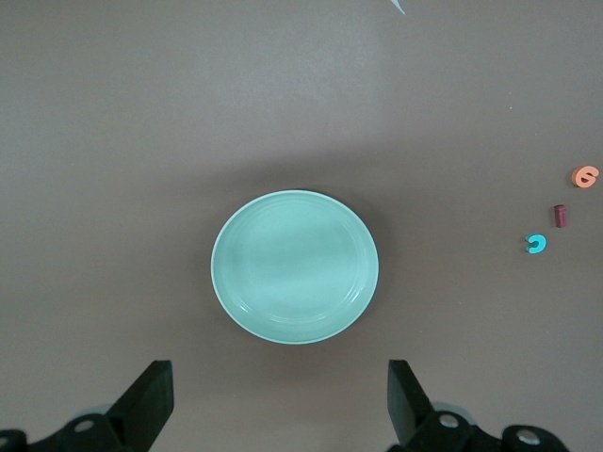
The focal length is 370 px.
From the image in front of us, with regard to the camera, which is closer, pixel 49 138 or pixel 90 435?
pixel 90 435

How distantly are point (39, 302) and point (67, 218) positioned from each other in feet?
0.410

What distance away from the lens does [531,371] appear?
1.663 feet

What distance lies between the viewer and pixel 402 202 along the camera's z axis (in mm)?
434

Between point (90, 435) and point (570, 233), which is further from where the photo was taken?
point (570, 233)

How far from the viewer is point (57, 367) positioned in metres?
0.492

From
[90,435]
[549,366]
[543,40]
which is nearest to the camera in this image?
[90,435]

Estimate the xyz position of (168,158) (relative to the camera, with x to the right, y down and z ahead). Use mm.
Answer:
(-155, -81, 414)

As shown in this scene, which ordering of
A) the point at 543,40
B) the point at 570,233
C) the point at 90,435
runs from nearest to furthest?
the point at 90,435 < the point at 543,40 < the point at 570,233

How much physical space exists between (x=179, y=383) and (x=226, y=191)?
28.1 cm

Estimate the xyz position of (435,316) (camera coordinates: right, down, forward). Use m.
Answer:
(0.173, 0.114, 0.479)

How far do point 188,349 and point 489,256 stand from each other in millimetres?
409

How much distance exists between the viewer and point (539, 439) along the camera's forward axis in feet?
0.304

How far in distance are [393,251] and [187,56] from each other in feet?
1.056

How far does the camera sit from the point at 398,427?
13.0 cm

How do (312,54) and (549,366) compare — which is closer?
(312,54)

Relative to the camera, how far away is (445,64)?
0.391 meters

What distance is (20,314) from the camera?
468mm

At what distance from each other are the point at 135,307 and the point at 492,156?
475 millimetres

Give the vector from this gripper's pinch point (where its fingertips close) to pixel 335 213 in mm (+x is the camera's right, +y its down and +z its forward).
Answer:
(47, -82, 259)

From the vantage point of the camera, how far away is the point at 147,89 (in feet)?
1.288

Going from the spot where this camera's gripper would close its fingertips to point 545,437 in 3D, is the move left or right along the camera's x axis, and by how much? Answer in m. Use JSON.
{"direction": "right", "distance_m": 0.073}

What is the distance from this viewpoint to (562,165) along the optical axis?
1.392ft

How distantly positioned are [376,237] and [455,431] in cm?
35.4

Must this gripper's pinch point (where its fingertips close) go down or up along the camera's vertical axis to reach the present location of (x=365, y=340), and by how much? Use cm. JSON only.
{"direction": "down", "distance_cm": 8.5}

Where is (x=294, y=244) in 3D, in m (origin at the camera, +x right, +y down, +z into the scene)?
(-0.012, 0.017, 0.443)

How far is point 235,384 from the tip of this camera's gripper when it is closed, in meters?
0.383
